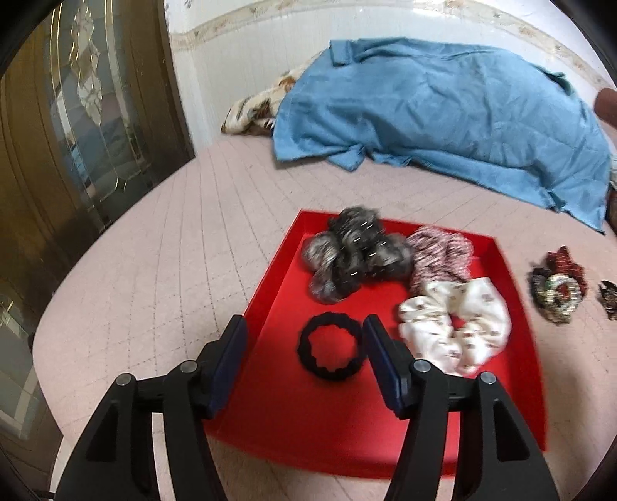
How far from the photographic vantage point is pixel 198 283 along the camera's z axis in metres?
0.241

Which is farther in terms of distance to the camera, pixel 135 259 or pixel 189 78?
pixel 189 78

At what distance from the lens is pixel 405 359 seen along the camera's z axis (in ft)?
0.258

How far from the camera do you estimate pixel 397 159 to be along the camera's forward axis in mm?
459

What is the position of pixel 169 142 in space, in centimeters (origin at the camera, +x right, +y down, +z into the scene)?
(-59.4, -50.6, 81.9)

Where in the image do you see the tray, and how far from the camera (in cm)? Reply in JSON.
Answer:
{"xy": [347, 432], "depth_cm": 12.4}

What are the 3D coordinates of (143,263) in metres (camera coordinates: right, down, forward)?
(-0.232, 0.006, 0.280)

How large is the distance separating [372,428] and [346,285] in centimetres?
11.1

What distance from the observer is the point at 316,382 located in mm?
153

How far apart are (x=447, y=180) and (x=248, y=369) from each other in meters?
0.466

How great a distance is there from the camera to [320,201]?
1.137 feet

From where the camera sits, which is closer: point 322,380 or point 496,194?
point 322,380

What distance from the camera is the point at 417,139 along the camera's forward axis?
0.416m

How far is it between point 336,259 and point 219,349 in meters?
0.126

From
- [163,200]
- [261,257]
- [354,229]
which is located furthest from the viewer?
[163,200]

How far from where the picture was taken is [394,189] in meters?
0.368

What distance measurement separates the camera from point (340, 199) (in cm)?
34.9

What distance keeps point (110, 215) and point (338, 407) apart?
0.928 metres
